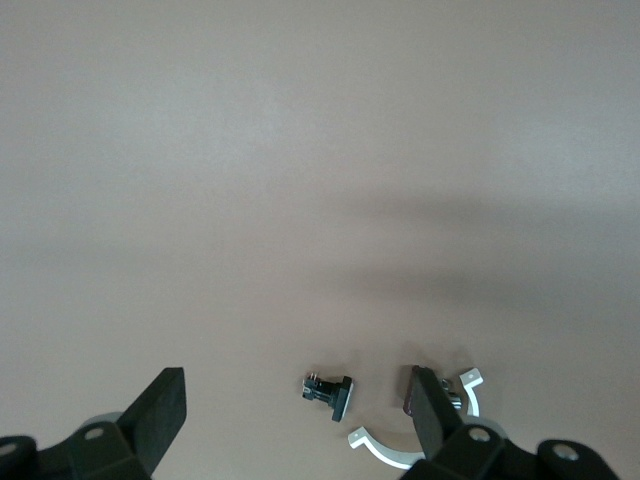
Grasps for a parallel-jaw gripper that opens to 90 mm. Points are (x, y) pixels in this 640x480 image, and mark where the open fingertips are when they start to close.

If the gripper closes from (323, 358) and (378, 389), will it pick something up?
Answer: No

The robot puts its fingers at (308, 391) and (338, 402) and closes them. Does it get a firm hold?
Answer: No

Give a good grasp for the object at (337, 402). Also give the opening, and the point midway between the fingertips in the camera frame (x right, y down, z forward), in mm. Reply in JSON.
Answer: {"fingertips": [[295, 387], [359, 392]], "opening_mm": 87, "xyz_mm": [6, 197, 525]}

